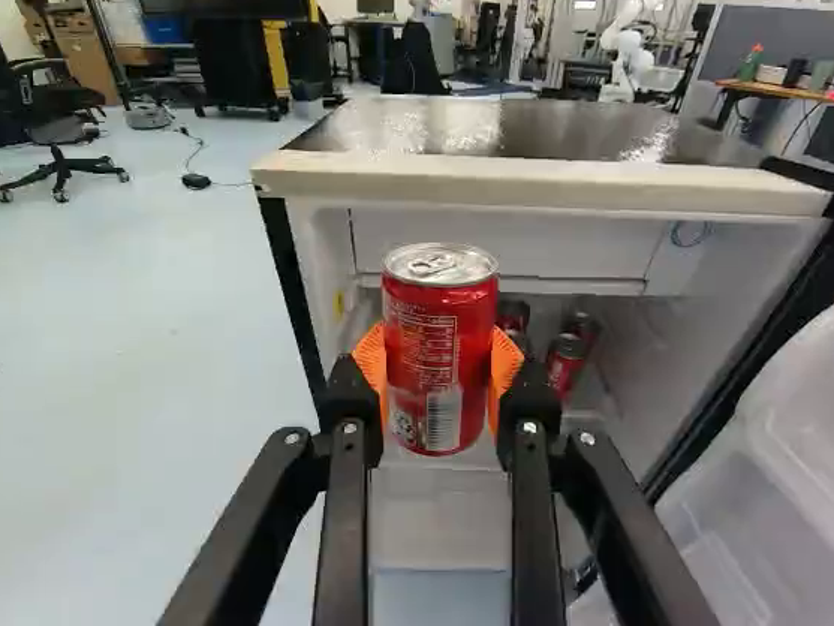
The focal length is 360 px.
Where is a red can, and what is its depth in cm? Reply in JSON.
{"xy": [440, 349], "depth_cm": 15.9}
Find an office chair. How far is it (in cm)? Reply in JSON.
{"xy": [53, 132], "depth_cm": 194.7}
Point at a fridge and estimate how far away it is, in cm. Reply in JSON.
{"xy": [548, 180], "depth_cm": 26.1}
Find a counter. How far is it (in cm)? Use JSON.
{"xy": [812, 96], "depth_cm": 203.5}
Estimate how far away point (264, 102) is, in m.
4.05
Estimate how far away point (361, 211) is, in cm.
35.8
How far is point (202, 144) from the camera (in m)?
3.22
